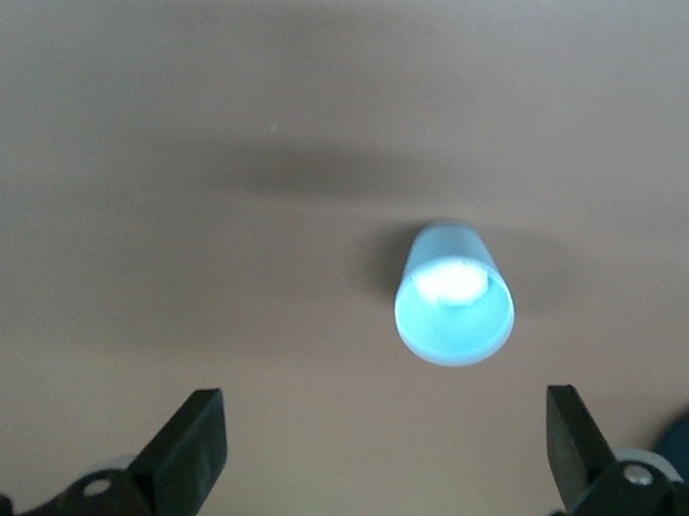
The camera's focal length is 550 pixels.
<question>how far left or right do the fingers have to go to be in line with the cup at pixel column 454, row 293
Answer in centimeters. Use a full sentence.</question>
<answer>To line the gripper up with the cup at pixel column 454, row 293, it needs to move 3.6 centimeters to the right.</answer>
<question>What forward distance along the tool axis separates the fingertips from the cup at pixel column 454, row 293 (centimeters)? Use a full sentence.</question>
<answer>The approach depth from the fingertips to the cup at pixel column 454, row 293 is about 23.7 centimeters.</answer>
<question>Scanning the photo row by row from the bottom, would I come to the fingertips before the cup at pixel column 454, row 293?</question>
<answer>Yes.</answer>
